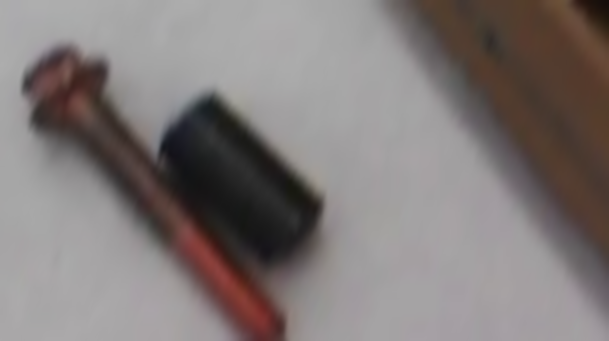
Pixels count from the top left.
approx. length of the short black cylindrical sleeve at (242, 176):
0.037 metres
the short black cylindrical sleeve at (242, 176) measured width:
0.017 metres
